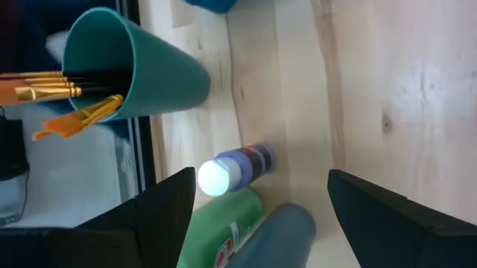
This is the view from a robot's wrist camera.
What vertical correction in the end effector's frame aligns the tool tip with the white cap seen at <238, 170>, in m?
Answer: 0.032 meters down.
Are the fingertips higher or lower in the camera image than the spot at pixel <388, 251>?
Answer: Higher.
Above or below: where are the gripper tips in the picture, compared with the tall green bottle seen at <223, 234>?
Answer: Above.
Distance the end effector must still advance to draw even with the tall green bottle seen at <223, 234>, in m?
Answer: Around 0.054 meters.
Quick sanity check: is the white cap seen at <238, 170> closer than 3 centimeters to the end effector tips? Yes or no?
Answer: No.
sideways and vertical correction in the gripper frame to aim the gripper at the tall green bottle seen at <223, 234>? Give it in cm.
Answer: 2.4 centimeters to the left; 8.1 centimeters down.
